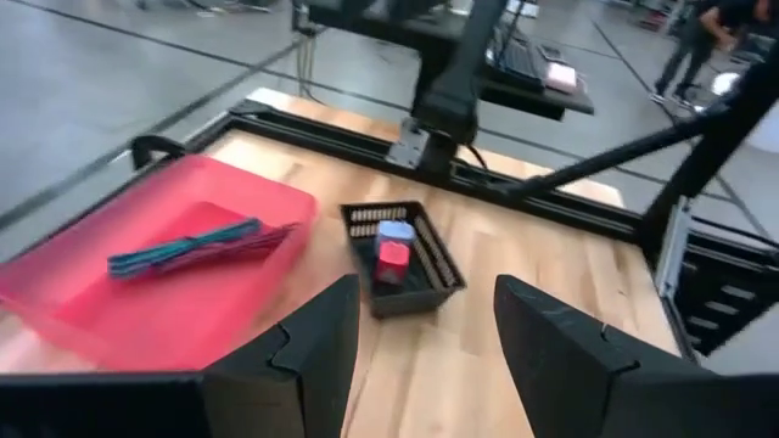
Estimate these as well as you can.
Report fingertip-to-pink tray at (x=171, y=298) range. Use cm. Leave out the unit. 39.5
